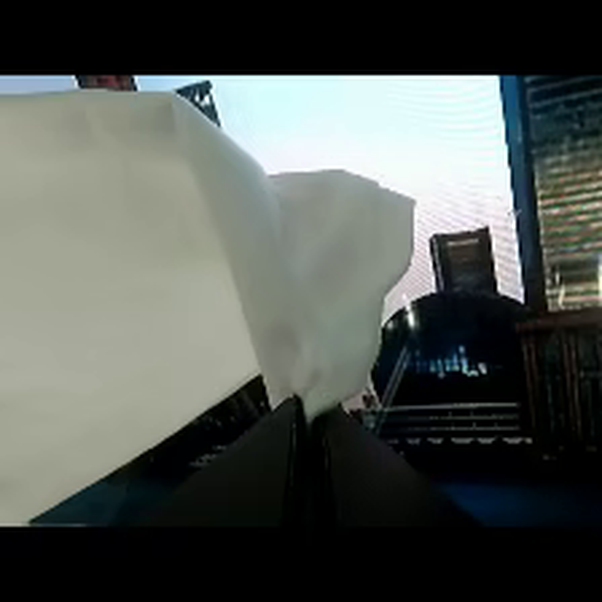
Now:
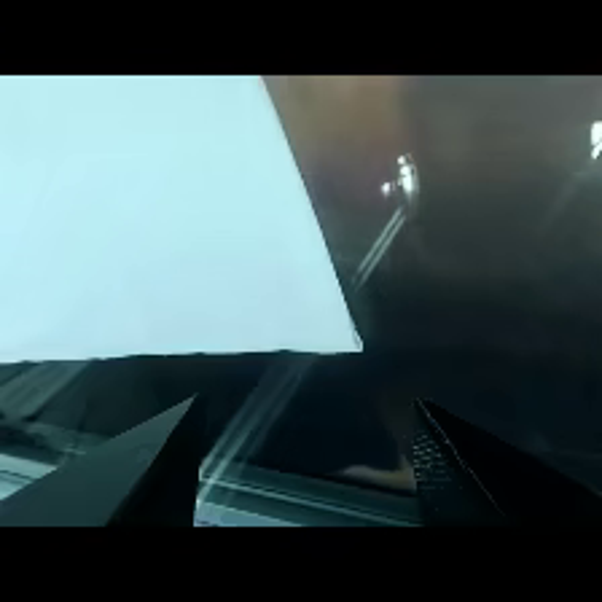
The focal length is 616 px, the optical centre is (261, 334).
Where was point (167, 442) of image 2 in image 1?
on the gripper
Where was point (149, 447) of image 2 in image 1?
on the gripper
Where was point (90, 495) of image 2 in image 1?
on the gripper
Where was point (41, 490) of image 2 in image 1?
on the gripper
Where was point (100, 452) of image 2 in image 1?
on the gripper
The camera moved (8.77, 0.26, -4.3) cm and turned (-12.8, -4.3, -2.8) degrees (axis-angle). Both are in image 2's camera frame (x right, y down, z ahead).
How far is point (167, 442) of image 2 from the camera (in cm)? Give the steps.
Same point in image 1: it moves with the camera, so can't triangulate
Depth by eye ≈ 14.0 cm
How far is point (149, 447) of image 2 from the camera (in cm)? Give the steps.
Same point in image 1: it moves with the camera, so can't triangulate
Depth by eye ≈ 13.7 cm
